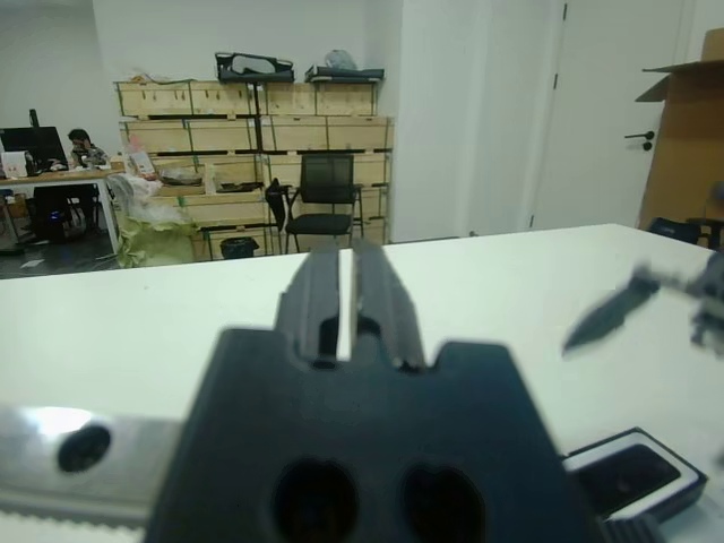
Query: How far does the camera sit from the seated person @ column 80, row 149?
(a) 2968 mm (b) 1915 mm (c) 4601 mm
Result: a
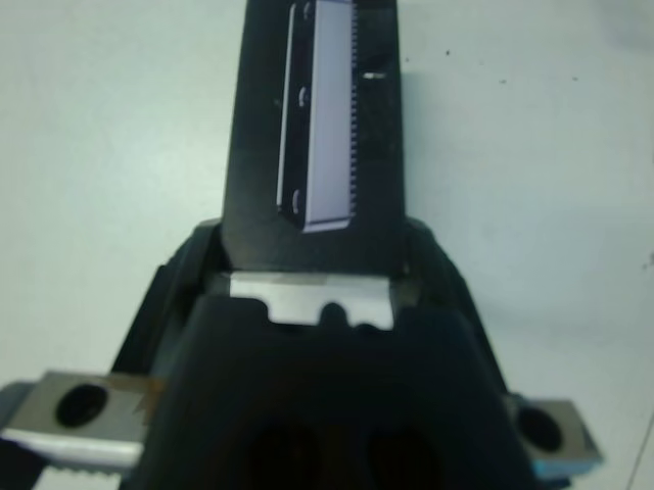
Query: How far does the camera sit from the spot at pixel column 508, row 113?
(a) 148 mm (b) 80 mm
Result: a
